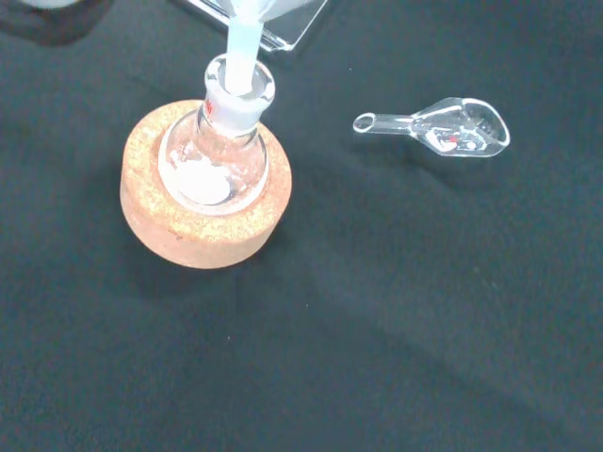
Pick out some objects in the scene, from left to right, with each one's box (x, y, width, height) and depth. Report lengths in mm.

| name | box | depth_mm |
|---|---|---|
| cork ring stand | [121, 100, 171, 169] | 247 |
| glass round-bottom flask | [158, 56, 116, 160] | 249 |
| clear plastic tray | [175, 0, 154, 53] | 360 |
| glass weighing funnel | [353, 97, 157, 60] | 349 |

